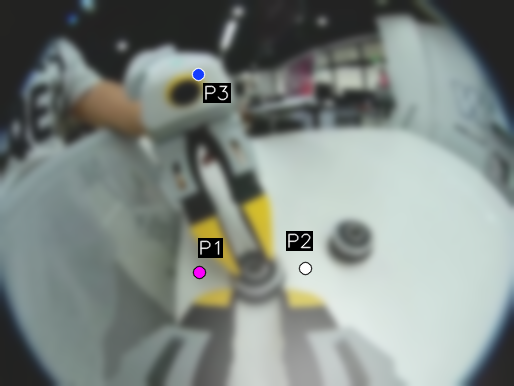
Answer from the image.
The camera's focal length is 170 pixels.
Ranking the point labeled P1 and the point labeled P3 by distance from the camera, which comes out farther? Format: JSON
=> {"value": "point labeled P1"}
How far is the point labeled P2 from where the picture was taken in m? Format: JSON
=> {"value_m": 0.139}
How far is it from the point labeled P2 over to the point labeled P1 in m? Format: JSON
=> {"value_m": 0.100}
